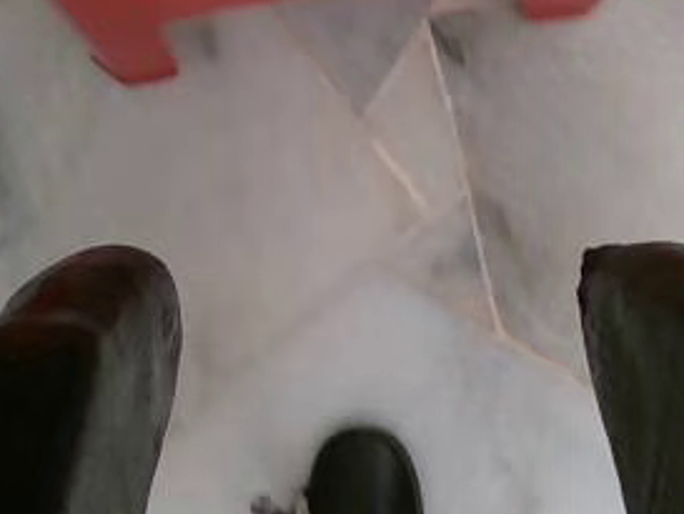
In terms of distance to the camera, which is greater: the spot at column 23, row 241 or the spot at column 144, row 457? spot at column 23, row 241
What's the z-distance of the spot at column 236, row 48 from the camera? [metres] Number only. 0.658
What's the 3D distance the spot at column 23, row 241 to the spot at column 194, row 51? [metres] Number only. 0.170
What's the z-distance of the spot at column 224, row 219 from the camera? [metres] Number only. 0.658
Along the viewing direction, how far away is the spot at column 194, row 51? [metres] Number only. 0.662
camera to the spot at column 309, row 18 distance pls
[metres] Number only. 0.652
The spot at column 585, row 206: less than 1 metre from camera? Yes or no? yes
